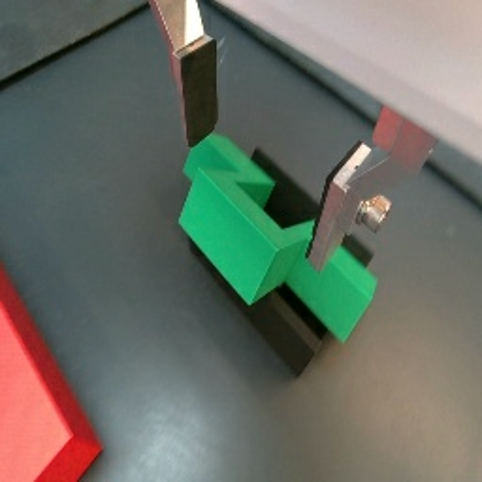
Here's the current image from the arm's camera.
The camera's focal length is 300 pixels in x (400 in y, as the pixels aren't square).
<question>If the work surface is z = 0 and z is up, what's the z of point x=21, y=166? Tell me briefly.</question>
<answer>Its height is 0.0 centimeters.</answer>
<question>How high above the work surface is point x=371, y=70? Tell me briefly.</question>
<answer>It's 18.7 centimeters up.</answer>
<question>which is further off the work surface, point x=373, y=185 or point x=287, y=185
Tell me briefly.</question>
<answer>It's point x=373, y=185.</answer>
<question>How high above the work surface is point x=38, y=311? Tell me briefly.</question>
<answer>Its height is 0.0 centimeters.</answer>
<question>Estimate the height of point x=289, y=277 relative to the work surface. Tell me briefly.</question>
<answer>It's 3.9 centimeters up.</answer>
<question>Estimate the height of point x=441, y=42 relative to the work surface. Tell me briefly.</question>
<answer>It's 19.5 centimeters up.</answer>
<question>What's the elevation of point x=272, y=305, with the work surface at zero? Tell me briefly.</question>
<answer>Its height is 4.8 centimeters.</answer>
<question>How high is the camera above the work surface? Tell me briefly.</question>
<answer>The camera is at 22.5 centimeters.</answer>
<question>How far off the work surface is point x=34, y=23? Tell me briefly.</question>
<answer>Its height is 2.9 centimeters.</answer>
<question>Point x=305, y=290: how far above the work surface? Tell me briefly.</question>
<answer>Its height is 4.1 centimeters.</answer>
